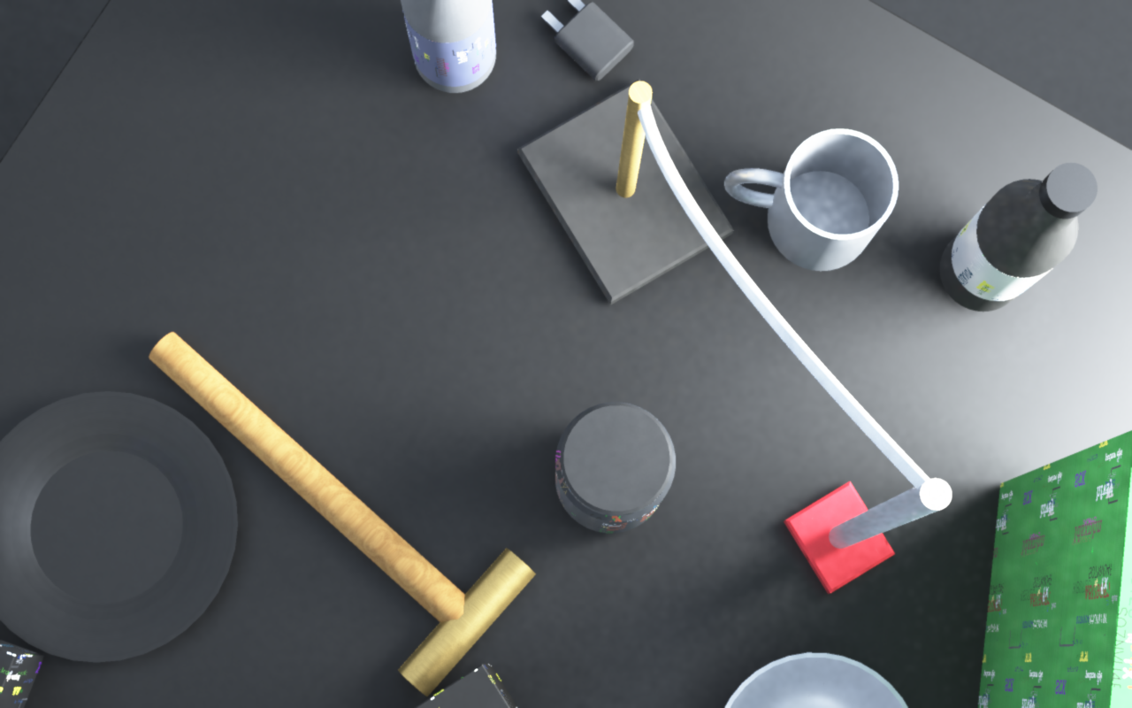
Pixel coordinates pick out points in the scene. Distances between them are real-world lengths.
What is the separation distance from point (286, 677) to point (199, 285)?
11.08 inches

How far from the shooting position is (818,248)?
1.25 m

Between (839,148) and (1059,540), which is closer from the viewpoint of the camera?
(1059,540)

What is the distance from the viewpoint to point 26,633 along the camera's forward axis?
49.27 inches

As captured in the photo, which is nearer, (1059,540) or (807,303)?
(1059,540)

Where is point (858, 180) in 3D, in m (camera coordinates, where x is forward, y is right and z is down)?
(1.306, 0.206, -0.123)

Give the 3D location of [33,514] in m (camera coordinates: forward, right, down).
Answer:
(1.277, -0.368, 0.111)

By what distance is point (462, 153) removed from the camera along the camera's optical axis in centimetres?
132.6

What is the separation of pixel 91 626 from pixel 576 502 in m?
0.35

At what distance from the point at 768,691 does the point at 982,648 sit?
15.4 cm

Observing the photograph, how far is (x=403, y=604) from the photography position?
1.27 m

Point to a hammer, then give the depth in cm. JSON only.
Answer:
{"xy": [355, 521], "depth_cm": 125.6}

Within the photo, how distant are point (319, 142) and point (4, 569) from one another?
36.8 cm

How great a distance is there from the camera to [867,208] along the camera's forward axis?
51.88 inches

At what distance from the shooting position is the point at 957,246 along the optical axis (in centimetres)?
125.9

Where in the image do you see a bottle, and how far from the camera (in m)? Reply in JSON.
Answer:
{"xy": [1016, 238], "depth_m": 1.153}

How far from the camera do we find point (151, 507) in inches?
50.32

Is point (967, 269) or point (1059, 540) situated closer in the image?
point (1059, 540)

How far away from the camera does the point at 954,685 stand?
1267 millimetres
